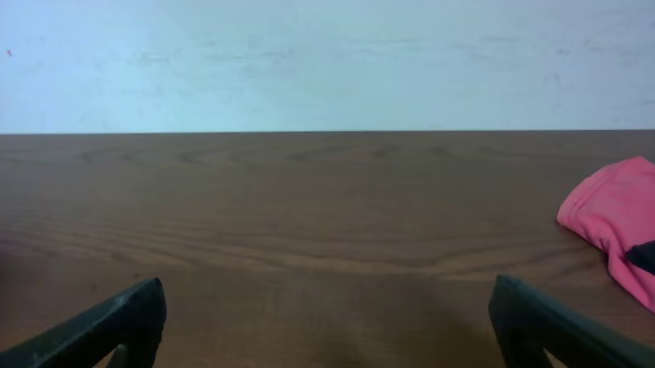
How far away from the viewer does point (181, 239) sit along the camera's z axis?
0.377m

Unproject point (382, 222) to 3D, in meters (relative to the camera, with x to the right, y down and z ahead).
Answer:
(0.066, 0.046, 0.382)

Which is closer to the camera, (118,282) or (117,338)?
(117,338)

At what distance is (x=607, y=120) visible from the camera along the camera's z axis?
542 millimetres

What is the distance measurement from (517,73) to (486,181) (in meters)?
0.209

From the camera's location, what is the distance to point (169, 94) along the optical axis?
0.624 m

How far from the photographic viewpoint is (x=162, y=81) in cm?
61.2

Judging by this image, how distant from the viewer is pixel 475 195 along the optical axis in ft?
1.361

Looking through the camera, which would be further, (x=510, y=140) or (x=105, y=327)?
(x=510, y=140)

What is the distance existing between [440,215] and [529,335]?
32.0 cm

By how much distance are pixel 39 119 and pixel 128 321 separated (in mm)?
842

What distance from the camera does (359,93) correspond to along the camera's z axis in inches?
22.49

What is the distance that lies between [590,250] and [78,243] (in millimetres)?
550

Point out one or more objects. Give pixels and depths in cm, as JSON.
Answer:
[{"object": "pale wall", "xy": [328, 61], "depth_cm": 55.2}]

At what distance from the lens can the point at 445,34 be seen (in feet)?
1.664

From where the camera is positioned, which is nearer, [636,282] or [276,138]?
[636,282]

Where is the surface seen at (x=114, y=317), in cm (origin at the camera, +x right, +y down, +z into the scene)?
(-4.7, 3.0, 7.3)

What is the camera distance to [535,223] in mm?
364
